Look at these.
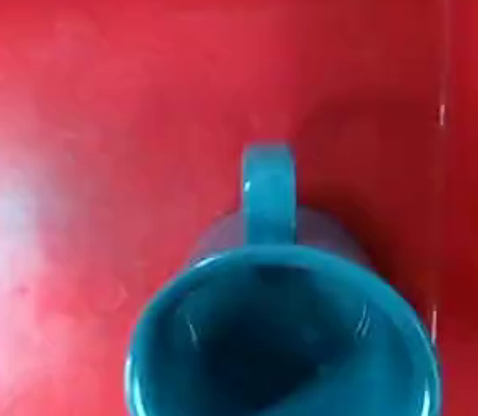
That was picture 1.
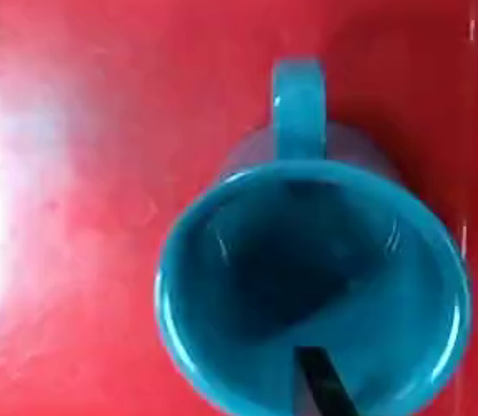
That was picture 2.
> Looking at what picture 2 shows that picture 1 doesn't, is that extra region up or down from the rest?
Down
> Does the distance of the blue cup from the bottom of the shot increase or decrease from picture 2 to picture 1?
Decrease
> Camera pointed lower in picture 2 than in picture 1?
Yes
